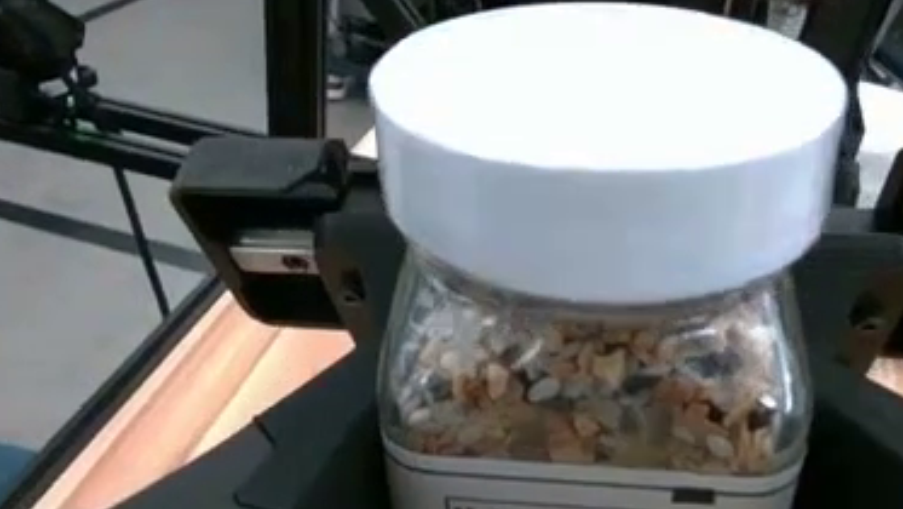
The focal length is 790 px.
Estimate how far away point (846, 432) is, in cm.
8.0
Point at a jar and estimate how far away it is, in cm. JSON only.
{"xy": [611, 134], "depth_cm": 6.5}
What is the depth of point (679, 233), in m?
0.063
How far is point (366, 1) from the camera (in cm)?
52.8
